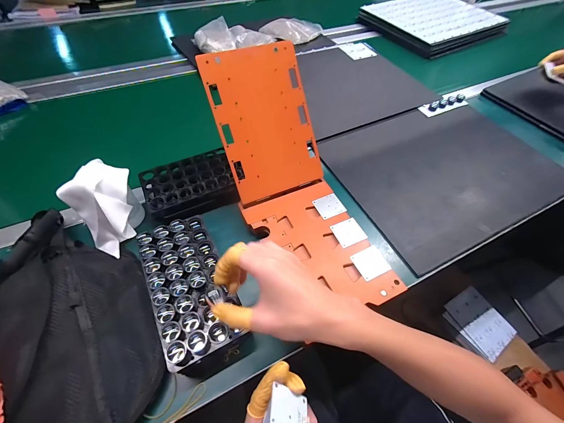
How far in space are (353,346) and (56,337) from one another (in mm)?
370

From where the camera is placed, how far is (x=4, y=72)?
86.5cm

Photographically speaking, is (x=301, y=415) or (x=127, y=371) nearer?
(x=301, y=415)

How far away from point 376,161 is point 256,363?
54.0 centimetres

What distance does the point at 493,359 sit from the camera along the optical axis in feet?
2.61

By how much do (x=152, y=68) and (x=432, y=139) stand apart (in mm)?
835

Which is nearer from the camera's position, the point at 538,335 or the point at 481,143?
the point at 481,143

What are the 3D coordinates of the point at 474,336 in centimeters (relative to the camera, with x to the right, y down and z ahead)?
(61.7, 39.9, 83.0)

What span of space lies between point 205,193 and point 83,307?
23.9 centimetres

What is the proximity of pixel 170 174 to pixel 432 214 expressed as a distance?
494 mm

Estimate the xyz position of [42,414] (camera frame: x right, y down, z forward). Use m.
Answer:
(-0.268, 0.227, 0.290)

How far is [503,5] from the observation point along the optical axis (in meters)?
1.16

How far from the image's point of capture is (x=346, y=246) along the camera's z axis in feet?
1.36

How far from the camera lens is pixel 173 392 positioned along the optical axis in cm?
32.5

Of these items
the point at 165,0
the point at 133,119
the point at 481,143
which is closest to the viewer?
the point at 481,143

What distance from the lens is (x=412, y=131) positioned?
62.8 cm

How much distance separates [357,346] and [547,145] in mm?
792

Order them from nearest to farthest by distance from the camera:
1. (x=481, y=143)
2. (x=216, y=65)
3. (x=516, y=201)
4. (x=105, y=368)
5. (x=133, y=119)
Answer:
1. (x=105, y=368)
2. (x=216, y=65)
3. (x=516, y=201)
4. (x=481, y=143)
5. (x=133, y=119)

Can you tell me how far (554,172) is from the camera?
0.56 m

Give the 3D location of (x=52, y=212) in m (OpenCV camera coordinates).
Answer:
(-0.371, 0.002, 0.418)

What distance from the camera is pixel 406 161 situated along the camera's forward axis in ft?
1.85

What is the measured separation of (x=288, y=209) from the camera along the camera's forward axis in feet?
1.49

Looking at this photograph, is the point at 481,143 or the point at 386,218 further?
the point at 481,143
